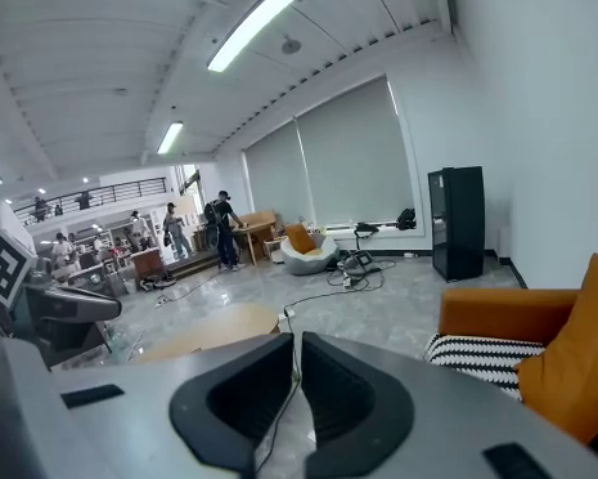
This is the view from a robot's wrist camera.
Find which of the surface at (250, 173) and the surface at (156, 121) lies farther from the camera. surface at (250, 173)
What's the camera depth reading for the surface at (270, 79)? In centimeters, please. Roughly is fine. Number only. 243
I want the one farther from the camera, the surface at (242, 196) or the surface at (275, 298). surface at (242, 196)
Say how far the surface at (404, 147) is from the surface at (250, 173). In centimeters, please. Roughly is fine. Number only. 338
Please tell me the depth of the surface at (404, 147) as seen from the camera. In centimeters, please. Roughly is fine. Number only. 228
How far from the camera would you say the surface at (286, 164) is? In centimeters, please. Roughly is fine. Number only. 367
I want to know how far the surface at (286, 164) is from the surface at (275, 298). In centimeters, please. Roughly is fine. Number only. 263
